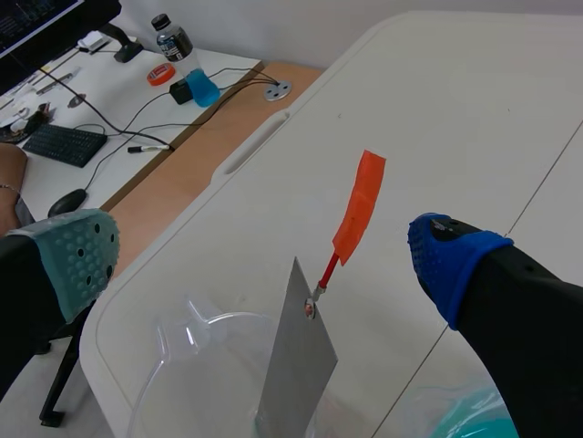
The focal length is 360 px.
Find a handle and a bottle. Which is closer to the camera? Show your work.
Handle: at (250, 146), depth: about 42.0 cm
Bottle: at (173, 40), depth: about 78.7 cm
Comparison: 42.0 < 78.7
Closer to the camera: handle
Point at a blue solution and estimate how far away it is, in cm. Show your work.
Position in the image: (205, 91)
Endpoints: (193, 95), (210, 80)
Span in the image = sqrt((210 - 193)^2 + (95 - 80)^2) = 23 px
Actual span: about 5.8 cm
Distance = focal length * actual span / span in the image = 360 * 5.8 / 23 = 90.8 cm
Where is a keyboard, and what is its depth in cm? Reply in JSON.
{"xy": [66, 145], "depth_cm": 103.2}
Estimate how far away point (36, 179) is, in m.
1.009
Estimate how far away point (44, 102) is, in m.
1.359
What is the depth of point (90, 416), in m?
1.287
